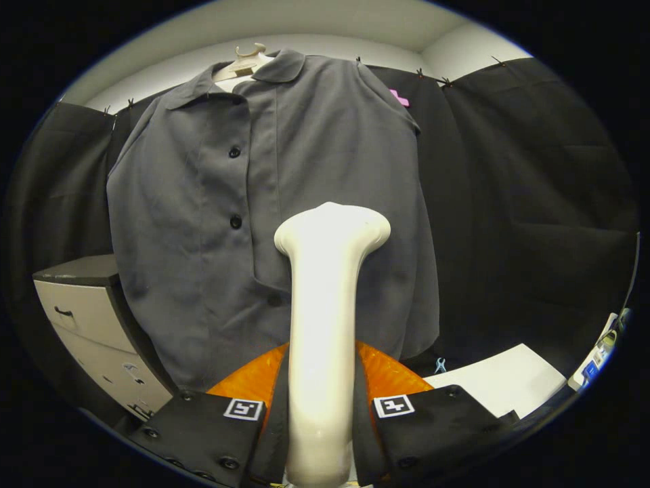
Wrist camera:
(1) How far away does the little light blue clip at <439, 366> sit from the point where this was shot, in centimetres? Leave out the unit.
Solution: 95.3
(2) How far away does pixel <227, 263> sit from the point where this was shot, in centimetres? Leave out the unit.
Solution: 23.6
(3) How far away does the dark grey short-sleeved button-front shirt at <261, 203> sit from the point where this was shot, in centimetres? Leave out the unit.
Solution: 23.9
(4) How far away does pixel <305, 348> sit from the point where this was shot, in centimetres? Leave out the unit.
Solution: 10.2
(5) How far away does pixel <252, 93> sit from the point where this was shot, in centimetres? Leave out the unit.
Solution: 23.4
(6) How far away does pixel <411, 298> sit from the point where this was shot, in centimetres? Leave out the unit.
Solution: 24.2
